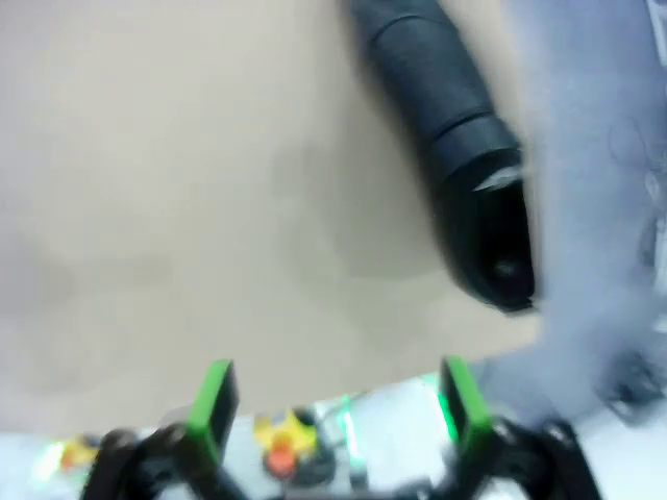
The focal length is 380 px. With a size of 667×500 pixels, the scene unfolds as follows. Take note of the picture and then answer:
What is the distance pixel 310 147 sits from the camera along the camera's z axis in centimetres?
27.3

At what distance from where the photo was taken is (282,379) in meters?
0.384

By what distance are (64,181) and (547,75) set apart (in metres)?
1.423

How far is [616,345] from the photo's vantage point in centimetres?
181.2

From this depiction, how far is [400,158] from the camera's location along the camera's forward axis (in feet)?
0.928

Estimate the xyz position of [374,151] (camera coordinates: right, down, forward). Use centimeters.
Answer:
(3.1, -8.1, 27.9)

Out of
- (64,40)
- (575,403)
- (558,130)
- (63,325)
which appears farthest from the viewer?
(575,403)

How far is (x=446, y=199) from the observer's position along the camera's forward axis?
0.700 ft

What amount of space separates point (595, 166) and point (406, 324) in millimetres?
1422

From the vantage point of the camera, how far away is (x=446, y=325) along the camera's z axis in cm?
36.8

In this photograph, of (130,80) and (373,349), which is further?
(373,349)

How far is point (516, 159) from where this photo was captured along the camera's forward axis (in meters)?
0.188

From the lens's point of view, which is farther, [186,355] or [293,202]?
[186,355]

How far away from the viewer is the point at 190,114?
0.251 metres

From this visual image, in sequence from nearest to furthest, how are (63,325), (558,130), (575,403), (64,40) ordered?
(64,40), (63,325), (558,130), (575,403)

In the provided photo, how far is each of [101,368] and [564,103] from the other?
1533 mm

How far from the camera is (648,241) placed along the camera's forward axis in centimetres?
146.8

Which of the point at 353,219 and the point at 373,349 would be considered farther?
the point at 373,349

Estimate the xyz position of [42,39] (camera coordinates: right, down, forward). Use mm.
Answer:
(-234, -176, 199)

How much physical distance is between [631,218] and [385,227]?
1755 millimetres

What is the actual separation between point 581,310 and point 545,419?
93.3 cm

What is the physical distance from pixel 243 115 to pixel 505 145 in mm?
180

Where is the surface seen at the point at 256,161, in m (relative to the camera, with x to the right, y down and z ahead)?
(-0.057, -0.072, 0.274)
